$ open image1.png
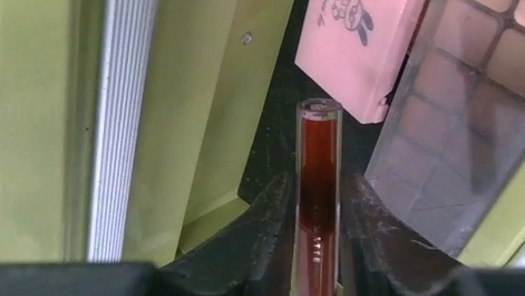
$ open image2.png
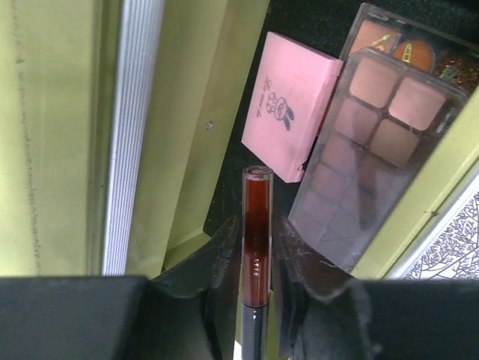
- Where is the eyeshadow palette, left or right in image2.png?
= right
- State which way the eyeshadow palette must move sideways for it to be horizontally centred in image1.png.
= left
